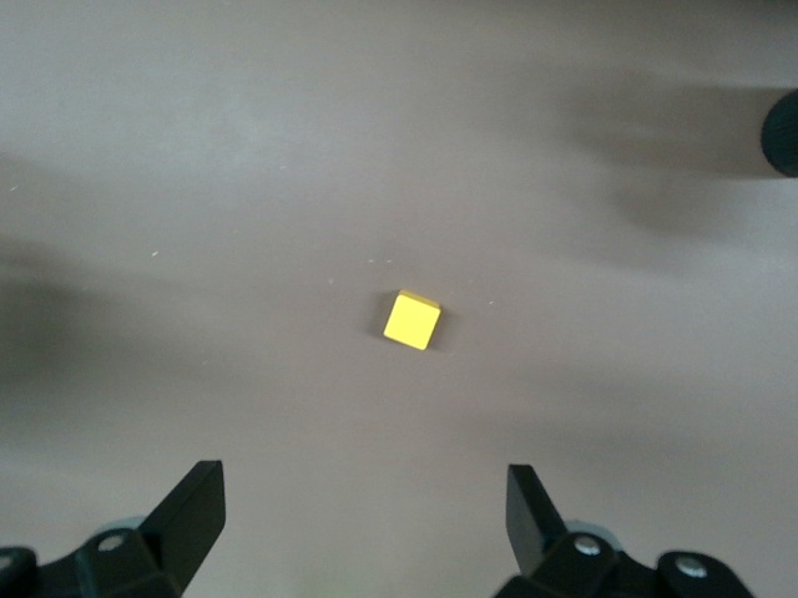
A grasp on the yellow block requires a jaw opening of about 1.9 inches.
The yellow block lies at roughly 21.6 inches from the camera.
